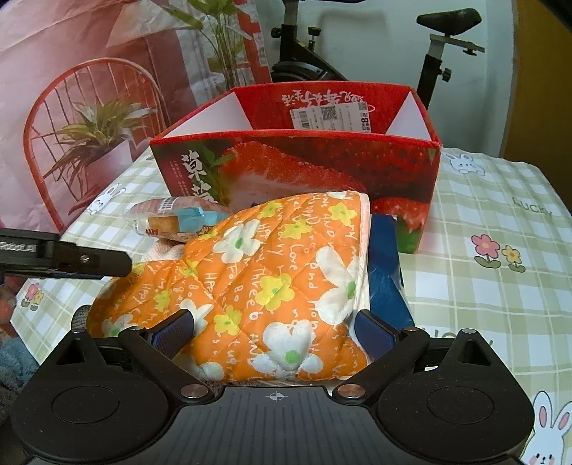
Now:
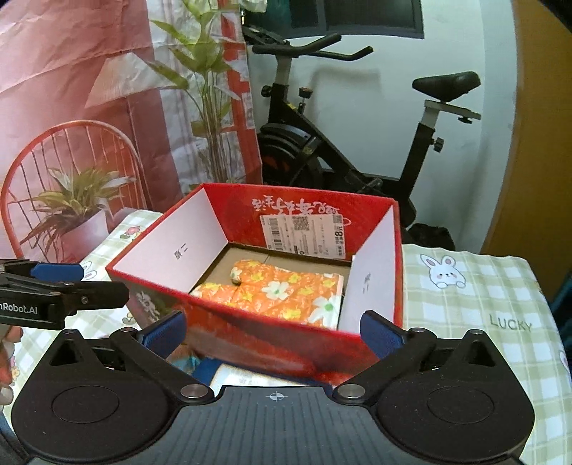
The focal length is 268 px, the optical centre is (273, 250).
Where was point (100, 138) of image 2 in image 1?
[122, 73]
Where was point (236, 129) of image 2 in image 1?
[250, 65]
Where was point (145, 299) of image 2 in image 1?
[191, 159]
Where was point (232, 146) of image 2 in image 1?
[248, 80]
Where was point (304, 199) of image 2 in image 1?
[330, 89]
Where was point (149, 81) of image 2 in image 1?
[165, 22]
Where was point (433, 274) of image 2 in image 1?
[454, 163]
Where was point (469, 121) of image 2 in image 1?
[474, 53]
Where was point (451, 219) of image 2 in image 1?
hidden
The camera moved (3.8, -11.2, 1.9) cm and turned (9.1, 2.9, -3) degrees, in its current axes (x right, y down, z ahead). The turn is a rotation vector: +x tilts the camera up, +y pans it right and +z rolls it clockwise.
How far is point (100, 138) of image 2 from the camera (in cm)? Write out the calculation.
Match in image 1: (122, 73)
Lens distortion: too large to triangulate
Depth ≈ 51.4 cm
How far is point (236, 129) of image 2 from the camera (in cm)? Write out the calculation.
Match in image 1: (250, 65)
Lens distortion: too large to triangulate
Depth ≈ 89.2 cm
